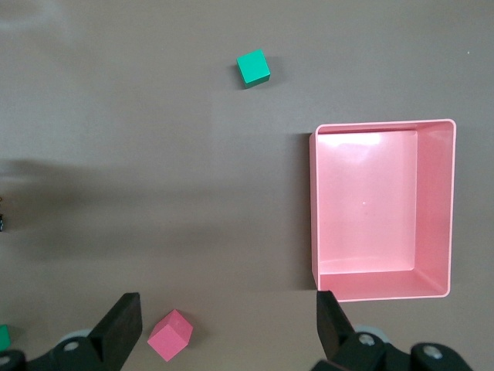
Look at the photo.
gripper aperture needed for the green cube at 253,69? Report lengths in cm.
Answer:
5.3
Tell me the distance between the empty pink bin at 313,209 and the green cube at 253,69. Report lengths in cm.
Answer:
28.7
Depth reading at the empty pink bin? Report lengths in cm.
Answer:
58.4
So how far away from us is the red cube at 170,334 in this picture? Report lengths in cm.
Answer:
59.1
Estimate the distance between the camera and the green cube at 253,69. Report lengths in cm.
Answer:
54.4
